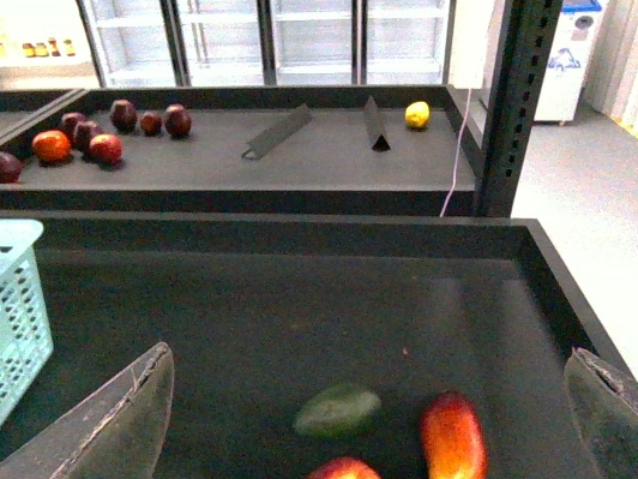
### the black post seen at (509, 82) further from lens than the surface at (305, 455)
yes

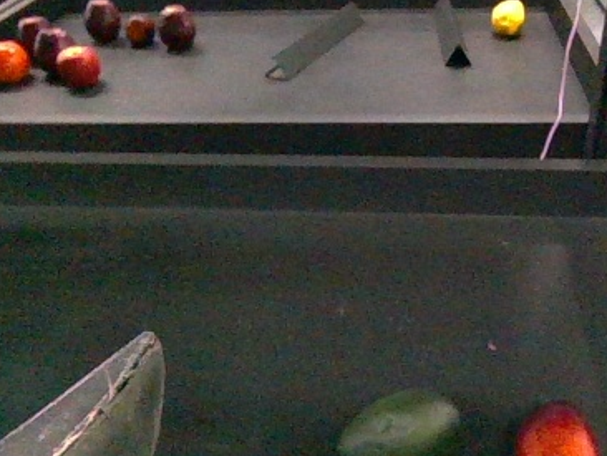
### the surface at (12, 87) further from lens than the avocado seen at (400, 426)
yes

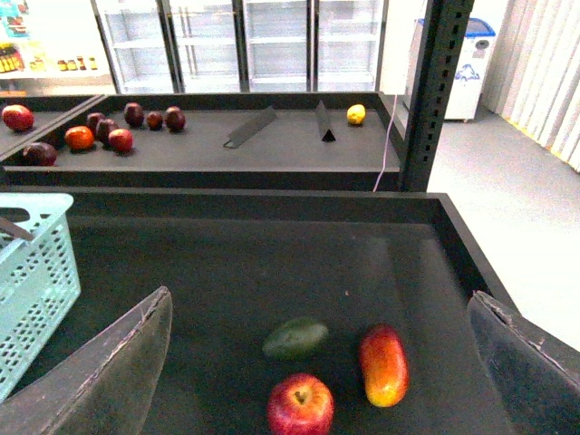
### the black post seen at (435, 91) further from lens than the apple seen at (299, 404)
yes

